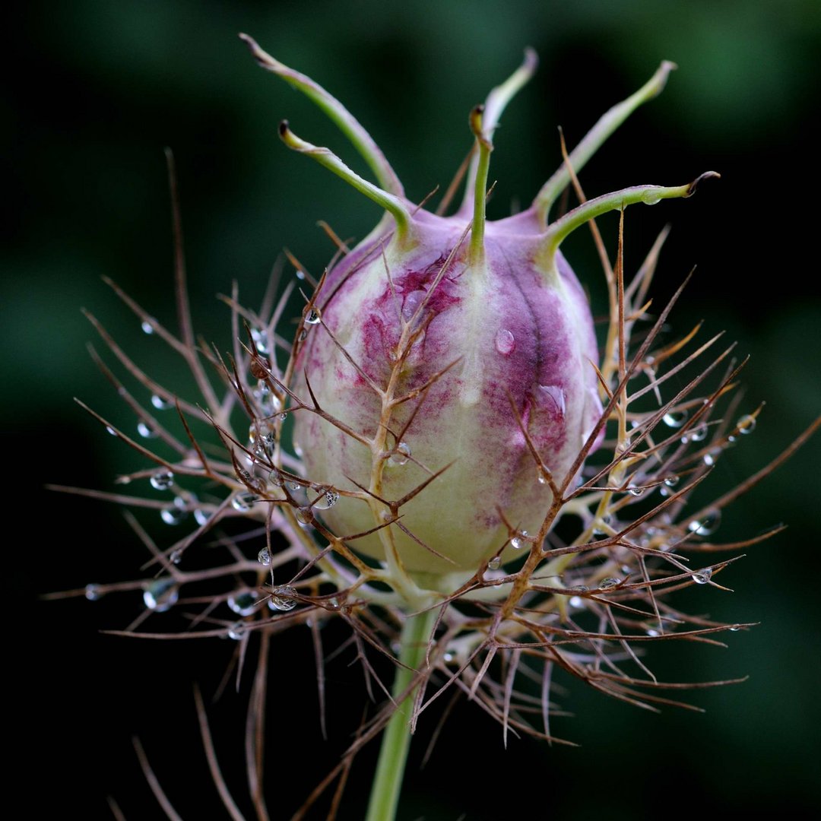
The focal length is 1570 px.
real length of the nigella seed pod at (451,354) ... 1.6 inches.
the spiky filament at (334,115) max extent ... 0.7 inches.
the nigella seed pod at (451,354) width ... 0.9 inches.
